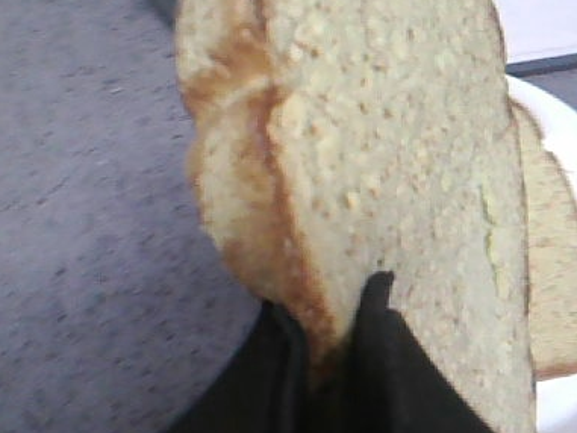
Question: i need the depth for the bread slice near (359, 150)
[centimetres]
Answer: 11.9 centimetres from the camera.

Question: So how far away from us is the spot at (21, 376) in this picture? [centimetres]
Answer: Close to 30.2 centimetres.

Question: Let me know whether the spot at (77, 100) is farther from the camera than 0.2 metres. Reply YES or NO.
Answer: YES.

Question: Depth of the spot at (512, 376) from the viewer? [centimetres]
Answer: It's about 16.1 centimetres away.

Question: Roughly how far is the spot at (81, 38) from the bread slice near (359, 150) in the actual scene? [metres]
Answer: Straight line: 0.272 metres.

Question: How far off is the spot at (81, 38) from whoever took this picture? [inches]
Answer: I'd say 14.1 inches.

